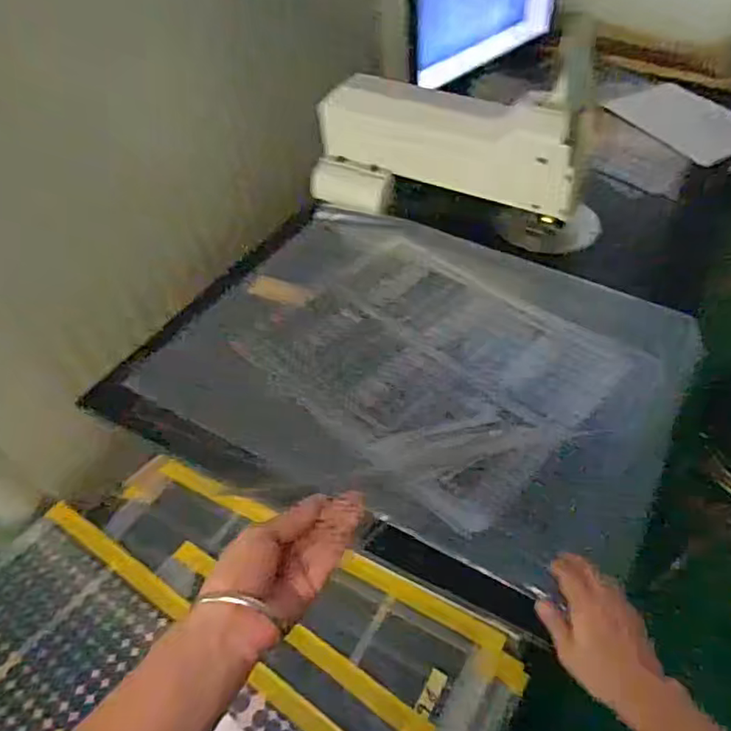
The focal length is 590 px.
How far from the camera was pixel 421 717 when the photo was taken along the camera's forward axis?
0.711 m

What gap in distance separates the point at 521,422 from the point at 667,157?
2.688 ft

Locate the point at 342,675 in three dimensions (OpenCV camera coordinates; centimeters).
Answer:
(-2.9, 40.0, 74.4)

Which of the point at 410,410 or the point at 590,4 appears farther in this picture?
the point at 590,4

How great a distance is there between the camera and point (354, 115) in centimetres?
107.5

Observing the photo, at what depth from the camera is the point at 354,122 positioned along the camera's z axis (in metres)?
1.081

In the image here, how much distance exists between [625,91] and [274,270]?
121.6 centimetres

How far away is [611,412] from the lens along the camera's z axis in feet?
2.326

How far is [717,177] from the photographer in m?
1.140

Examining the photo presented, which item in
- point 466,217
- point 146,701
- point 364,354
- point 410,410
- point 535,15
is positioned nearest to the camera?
point 146,701

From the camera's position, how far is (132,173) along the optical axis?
1.220m

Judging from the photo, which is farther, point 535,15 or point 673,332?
point 535,15

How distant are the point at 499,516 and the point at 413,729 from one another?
296 mm

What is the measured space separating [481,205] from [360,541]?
67.1 cm

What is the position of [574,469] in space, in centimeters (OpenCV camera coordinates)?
(25.3, 12.6, 67.8)

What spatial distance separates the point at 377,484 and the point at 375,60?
1.325m

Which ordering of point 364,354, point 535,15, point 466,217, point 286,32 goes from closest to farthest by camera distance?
1. point 364,354
2. point 466,217
3. point 535,15
4. point 286,32

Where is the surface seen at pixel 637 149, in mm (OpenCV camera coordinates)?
(584, -463, 1219)

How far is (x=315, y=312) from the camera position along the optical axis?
35.04 inches

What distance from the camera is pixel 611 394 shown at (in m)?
0.727

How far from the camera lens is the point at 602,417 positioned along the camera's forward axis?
0.708m

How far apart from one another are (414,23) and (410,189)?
0.295 meters

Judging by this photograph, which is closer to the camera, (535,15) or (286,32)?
(535,15)
